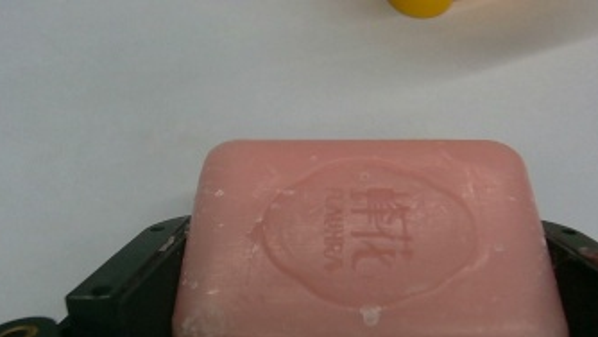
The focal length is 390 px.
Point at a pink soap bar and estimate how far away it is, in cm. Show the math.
Pixel: (367, 264)
Endpoints: (187, 259), (548, 259)
Size in the image = 548 - 187 = 361 px
True size ≈ 7.2 cm
Distance = focal length * true size / size in the image = 390 * 7.2 / 361 = 7.8 cm
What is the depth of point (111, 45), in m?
0.158
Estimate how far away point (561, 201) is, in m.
0.122
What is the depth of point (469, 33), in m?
0.158
